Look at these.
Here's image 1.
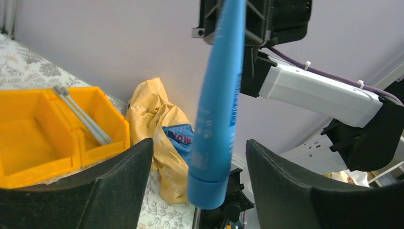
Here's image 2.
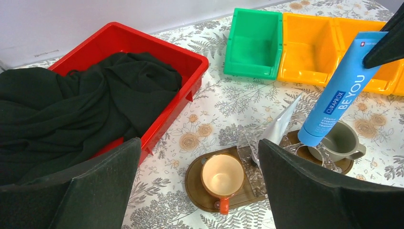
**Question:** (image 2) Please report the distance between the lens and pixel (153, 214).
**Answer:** 13.6 inches.

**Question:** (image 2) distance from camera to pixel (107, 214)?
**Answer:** 3.9 inches.

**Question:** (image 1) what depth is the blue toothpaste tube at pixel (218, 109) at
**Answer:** 4.7 inches.

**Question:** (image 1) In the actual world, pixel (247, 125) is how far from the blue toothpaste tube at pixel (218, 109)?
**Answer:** 25.4 inches.

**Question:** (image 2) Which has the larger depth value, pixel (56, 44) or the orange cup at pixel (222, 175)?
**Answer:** Pixel (56, 44).

